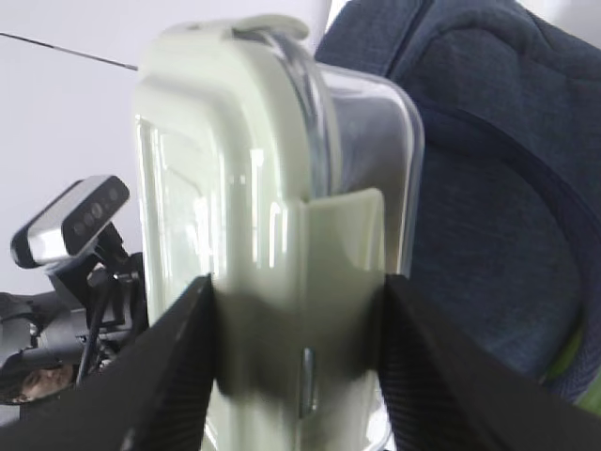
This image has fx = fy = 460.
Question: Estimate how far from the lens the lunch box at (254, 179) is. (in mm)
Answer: I'd estimate 95 mm.

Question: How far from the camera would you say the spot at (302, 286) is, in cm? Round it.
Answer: 9 cm or so.

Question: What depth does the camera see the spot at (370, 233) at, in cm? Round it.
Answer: The camera is 10 cm from the spot at (370, 233).

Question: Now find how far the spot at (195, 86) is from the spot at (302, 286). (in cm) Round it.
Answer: Close to 5 cm.

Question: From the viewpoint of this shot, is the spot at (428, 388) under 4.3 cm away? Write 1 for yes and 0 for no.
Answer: 0

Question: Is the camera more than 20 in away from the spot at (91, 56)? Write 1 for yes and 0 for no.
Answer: 1

